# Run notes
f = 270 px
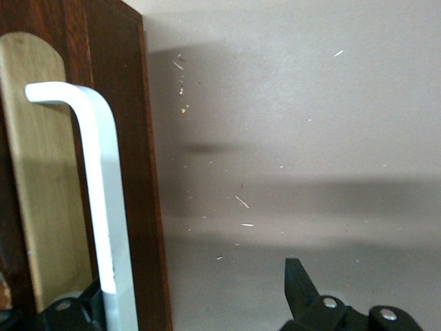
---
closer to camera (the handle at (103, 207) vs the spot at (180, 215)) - The handle at (103, 207).
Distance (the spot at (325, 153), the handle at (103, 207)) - 18.1 centimeters.
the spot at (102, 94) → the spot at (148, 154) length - 8.0 centimeters.
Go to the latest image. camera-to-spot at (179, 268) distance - 28.8 centimeters.
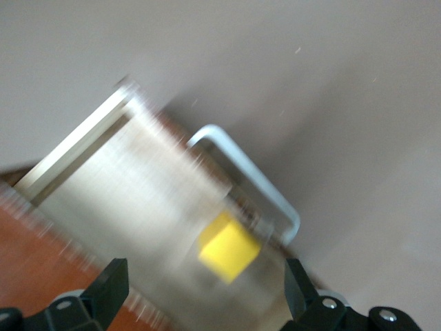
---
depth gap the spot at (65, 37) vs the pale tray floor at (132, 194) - 7.9 centimeters.
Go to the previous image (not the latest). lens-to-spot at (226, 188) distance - 25.7 centimeters.
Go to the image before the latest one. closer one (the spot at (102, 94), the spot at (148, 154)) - The spot at (102, 94).
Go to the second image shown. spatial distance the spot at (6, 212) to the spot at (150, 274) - 16.6 centimeters.
